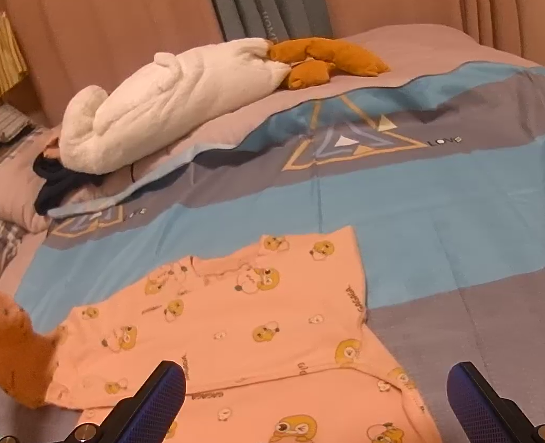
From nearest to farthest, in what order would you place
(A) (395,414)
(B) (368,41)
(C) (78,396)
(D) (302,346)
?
(A) (395,414), (D) (302,346), (C) (78,396), (B) (368,41)

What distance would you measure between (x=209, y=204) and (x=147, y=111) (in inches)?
10.37

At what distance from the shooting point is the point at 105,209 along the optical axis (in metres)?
0.703

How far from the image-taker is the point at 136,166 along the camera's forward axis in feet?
2.330

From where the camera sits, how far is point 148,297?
0.393 m

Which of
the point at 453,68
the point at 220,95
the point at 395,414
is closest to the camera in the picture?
the point at 395,414

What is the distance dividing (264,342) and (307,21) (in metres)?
1.270

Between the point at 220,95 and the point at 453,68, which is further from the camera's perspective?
the point at 220,95

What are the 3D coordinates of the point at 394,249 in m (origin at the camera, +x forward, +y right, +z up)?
(0.325, 0.128, -0.028)

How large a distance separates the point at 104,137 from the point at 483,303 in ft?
2.327

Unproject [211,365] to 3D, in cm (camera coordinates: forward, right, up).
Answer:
(27.9, -5.9, -13.0)

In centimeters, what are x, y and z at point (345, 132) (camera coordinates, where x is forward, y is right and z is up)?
(58.0, 13.0, 16.8)

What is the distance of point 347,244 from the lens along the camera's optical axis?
0.343 meters

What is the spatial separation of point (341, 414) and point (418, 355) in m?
0.078

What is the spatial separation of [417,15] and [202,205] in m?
1.201

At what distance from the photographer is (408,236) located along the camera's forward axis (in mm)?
334

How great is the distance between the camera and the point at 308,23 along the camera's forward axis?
1.150 metres

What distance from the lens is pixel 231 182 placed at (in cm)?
56.5

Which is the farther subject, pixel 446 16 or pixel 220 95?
pixel 446 16

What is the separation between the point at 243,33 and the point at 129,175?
0.830 m

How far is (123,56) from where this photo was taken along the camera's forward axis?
126.6 cm

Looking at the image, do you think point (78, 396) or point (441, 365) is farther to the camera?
point (78, 396)

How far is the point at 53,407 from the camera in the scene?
29.2 cm
